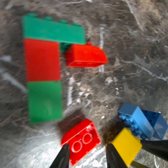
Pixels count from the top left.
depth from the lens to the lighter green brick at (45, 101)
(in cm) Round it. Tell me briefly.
Approximately 10 cm.

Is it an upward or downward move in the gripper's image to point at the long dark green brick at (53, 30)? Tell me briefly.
Looks like up.

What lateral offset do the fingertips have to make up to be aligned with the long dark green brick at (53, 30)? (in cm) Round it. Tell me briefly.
For the long dark green brick at (53, 30): 3 cm left.

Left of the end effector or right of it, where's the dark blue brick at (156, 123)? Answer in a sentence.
For the dark blue brick at (156, 123), it's right.

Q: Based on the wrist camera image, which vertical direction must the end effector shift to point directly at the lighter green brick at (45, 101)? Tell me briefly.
In the picture, up.

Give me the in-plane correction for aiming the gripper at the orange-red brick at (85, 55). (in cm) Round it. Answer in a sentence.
It needs 0 cm left and 7 cm up.

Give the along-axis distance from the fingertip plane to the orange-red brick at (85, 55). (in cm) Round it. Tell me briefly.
About 7 cm along the axis.

